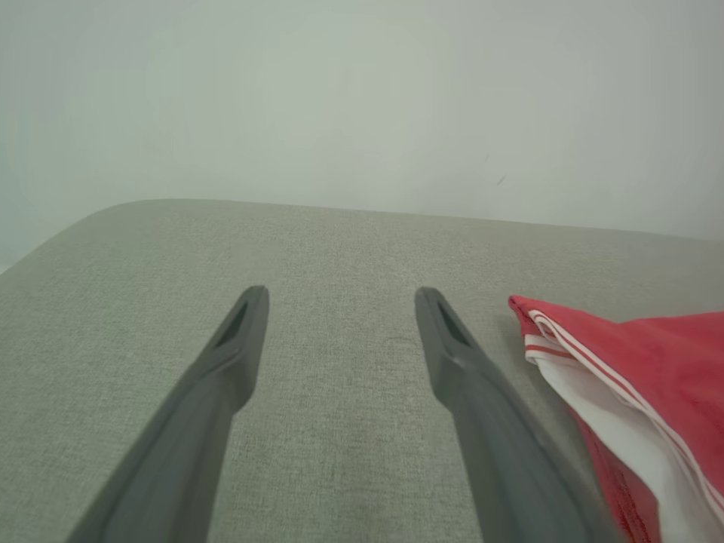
(1) So how much further back is the garment at pixel 674,393 than the spot at pixel 210,415, then?
a) 39 cm
b) 23 cm
c) 14 cm
d) 67 cm
Solution: c)
(2) ok so the spot at pixel 345,512 and the spot at pixel 372,25, which one is further away from the camera in this shot
a) the spot at pixel 372,25
b) the spot at pixel 345,512
Solution: a)
(3) depth from camera for the spot at pixel 447,90
a) 56 cm
b) 28 cm
c) 230 cm
d) 114 cm
Solution: a)
(4) closer to camera: the spot at pixel 432,299 or the spot at pixel 301,100?
a) the spot at pixel 301,100
b) the spot at pixel 432,299
Solution: b)
(5) the depth at the spot at pixel 223,267?
a) 10 cm
b) 31 cm
c) 17 cm
Solution: b)
(6) If I drew a straight line from the spot at pixel 345,512 to the garment at pixel 674,393, how long would it be?
a) 19 cm
b) 39 cm
c) 80 cm
d) 166 cm
Solution: a)
